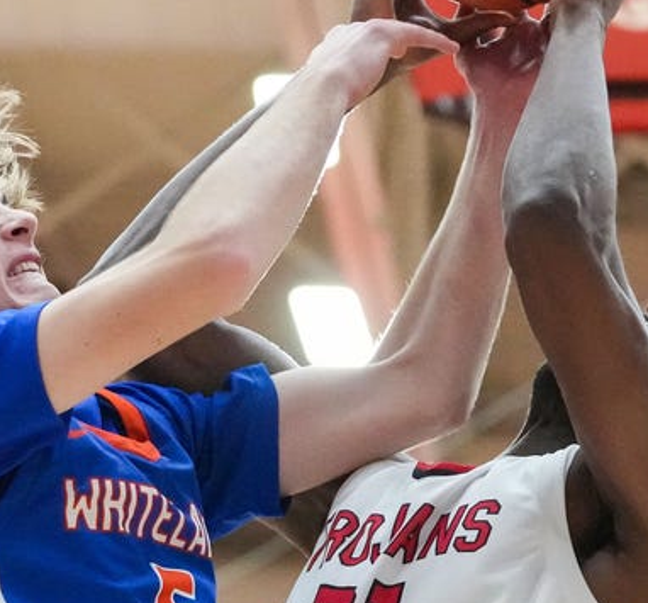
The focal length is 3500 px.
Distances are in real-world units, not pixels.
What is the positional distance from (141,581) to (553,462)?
676 mm

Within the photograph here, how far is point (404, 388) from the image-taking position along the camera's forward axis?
5719mm

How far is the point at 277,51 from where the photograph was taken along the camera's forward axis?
1788cm

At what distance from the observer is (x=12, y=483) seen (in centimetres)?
499

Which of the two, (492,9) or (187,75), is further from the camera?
(187,75)

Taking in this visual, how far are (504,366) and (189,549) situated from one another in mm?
18388

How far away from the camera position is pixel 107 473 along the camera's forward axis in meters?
5.10

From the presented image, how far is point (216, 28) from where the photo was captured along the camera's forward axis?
17.1 meters

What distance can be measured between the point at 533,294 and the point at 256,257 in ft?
1.46

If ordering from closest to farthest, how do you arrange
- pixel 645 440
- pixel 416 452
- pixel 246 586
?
pixel 645 440 → pixel 416 452 → pixel 246 586

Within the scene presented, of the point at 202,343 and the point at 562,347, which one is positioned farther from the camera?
the point at 202,343

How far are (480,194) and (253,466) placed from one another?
673mm

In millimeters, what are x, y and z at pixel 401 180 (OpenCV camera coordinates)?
(397, -620, 18014)

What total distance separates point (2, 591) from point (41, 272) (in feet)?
2.19

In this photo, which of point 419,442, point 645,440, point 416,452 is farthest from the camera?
point 416,452

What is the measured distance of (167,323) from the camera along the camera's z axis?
464 centimetres

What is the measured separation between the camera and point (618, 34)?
1090 cm

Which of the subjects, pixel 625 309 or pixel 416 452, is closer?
pixel 625 309

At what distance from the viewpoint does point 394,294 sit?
58.3 feet

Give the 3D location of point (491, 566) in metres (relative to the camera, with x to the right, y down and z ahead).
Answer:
(0.25, 0.39, 5.18)

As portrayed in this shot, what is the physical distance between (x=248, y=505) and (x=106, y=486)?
1.84 ft

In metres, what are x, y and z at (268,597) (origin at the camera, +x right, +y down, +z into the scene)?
(-0.36, 1.95, 23.15)

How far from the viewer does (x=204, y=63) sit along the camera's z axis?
19.1 metres
